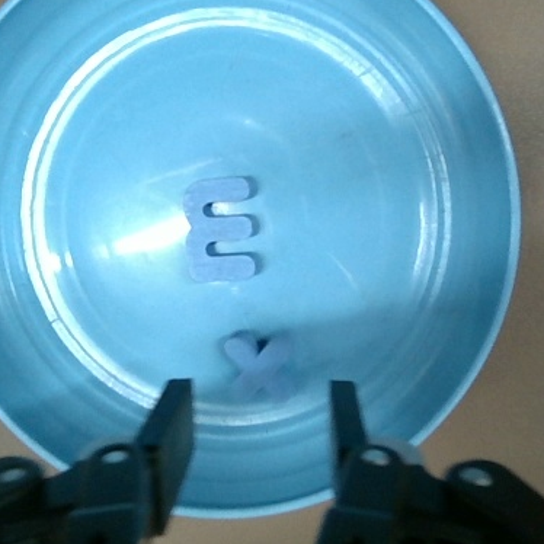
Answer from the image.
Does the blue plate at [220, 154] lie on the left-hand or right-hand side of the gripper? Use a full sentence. Measured against the claw, the blue plate at [220, 154] lies left.
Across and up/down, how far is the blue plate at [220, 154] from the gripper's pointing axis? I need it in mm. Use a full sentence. The sideways and vertical offset from the gripper's axis to the blue plate at [220, 154] is 17 millimetres to the left and 81 millimetres up.
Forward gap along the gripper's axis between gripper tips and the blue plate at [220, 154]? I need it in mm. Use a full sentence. The along-axis distance from the fingertips to the blue plate at [220, 154] works out to 49 millimetres.
